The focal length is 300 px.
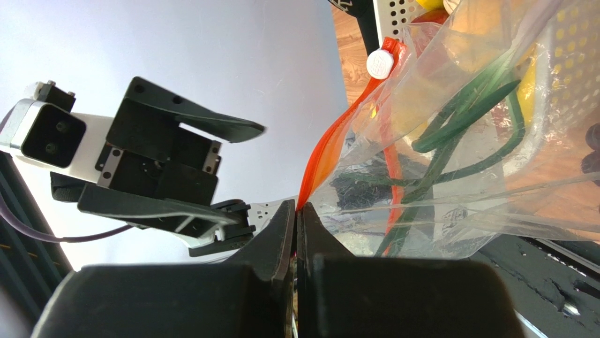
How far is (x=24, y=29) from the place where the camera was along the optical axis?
28.97 inches

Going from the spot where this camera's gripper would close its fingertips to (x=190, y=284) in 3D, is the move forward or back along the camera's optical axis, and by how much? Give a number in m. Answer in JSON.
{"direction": "back", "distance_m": 0.117}

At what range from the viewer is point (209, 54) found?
0.83 meters

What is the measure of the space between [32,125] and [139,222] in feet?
0.33

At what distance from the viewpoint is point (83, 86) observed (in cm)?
79.9

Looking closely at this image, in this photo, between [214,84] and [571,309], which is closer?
[571,309]

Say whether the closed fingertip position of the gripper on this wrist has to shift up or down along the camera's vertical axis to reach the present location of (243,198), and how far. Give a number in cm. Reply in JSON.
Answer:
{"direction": "down", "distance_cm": 8.1}

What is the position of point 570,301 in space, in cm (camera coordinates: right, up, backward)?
(30.1, -14.6, -32.9)

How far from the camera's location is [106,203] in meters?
0.22

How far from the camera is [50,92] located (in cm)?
21.9

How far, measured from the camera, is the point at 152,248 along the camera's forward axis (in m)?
0.98

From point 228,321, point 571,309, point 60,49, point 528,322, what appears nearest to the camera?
point 228,321

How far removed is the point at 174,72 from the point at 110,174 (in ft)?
2.20

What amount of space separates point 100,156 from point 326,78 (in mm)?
751

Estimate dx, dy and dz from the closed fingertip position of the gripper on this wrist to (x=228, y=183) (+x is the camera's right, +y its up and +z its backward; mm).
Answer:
(-214, -31, -807)

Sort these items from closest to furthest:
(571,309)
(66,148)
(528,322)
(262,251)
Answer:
(262,251) < (66,148) < (571,309) < (528,322)

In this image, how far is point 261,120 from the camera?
911mm

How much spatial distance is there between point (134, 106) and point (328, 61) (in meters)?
0.72

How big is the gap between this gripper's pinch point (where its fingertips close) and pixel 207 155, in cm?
16.0

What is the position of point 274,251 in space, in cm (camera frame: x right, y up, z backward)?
(-0.6, -2.3, -8.2)

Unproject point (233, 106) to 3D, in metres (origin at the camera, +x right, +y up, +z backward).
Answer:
(-0.182, 0.180, -0.884)

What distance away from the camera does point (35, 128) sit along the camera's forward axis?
8.23 inches

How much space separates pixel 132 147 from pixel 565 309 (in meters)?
0.48

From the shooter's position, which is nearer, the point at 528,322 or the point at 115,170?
the point at 115,170

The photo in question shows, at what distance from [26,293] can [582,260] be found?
271.1 cm

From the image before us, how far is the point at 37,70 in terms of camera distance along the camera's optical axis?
768 mm

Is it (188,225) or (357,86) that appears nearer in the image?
(188,225)
